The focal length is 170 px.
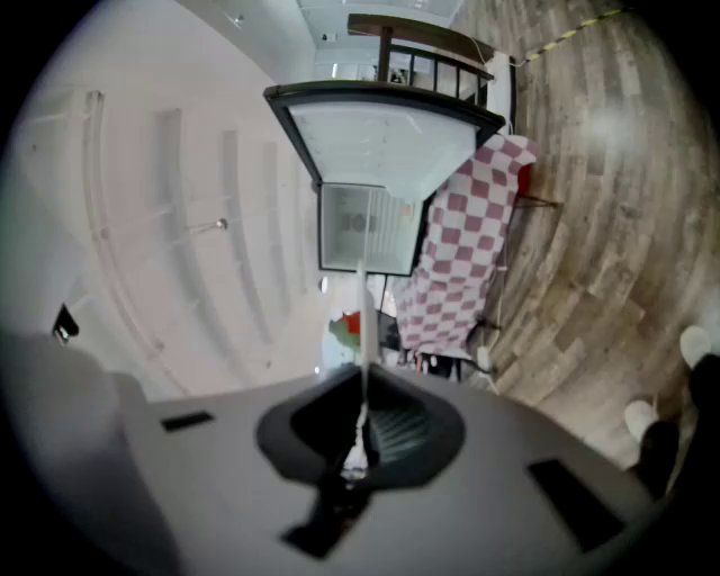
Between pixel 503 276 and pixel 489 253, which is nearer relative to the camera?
pixel 489 253

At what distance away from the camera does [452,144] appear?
10.88 inches

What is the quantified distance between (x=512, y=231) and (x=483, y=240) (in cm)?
61.7

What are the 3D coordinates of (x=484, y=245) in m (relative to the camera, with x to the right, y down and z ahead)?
(0.502, -0.166, 0.609)

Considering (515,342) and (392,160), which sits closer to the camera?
(392,160)

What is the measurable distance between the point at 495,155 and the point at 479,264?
17.50 inches

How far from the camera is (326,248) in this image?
2.595ft

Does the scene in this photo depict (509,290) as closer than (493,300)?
Yes

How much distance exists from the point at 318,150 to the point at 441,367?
4.233 ft

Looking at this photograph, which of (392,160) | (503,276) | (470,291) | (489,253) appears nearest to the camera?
(392,160)

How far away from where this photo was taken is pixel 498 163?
1.474 feet

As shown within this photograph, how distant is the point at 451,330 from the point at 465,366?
25.86 inches

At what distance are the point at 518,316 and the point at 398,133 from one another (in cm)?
118.8

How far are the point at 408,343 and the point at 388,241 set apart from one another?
1.915 feet

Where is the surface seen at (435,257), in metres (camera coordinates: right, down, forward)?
(0.288, -0.115, 0.641)

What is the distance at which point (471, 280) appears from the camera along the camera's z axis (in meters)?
0.690

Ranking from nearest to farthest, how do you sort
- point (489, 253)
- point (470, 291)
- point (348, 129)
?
point (348, 129)
point (489, 253)
point (470, 291)

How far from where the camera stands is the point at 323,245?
2.409ft

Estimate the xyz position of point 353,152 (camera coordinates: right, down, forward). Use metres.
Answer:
(-0.026, -0.355, 0.382)

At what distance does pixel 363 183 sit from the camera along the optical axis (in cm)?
54.9

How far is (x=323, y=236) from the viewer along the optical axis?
717 millimetres

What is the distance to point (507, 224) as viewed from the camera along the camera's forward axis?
0.557 meters

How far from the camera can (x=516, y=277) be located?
0.874m
